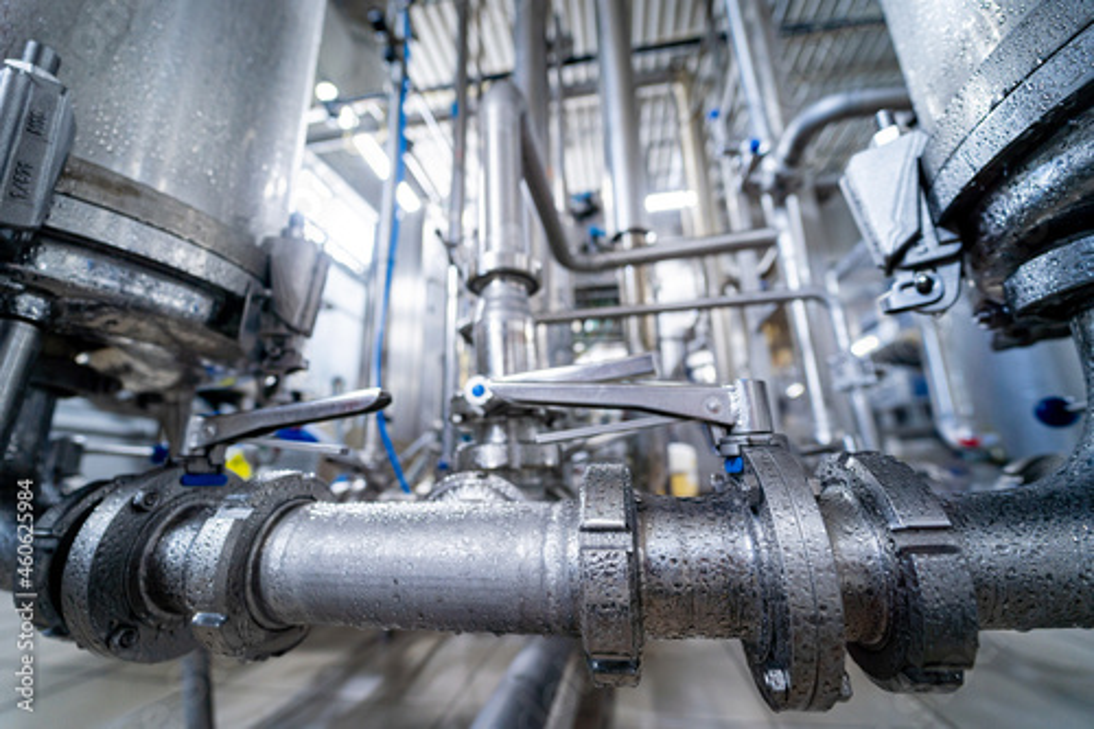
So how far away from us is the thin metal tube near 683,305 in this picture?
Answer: 88 centimetres.
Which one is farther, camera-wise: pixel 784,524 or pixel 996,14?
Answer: Pixel 996,14.
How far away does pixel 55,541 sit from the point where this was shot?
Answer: 42 centimetres.
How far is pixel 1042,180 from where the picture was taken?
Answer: 38 centimetres.
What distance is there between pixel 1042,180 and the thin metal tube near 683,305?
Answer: 52 centimetres.
